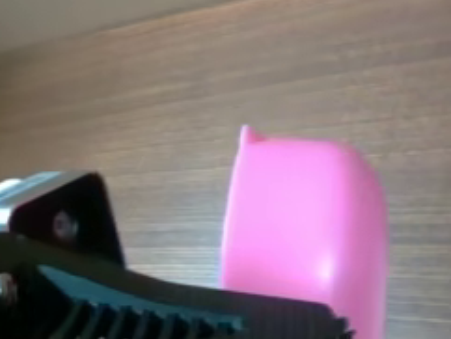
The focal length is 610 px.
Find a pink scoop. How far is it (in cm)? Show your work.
Pixel: (308, 213)
Endpoints: (223, 266), (387, 274)
Span in the image = √((387 - 223)² + (274 - 266)²) = 164 px
Actual span ≈ 3.3 cm
Distance = focal length × actual span / span in the image = 610 × 3.3 / 164 = 12.3 cm
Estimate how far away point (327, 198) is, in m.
0.117
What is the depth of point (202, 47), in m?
0.539
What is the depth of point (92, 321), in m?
0.114
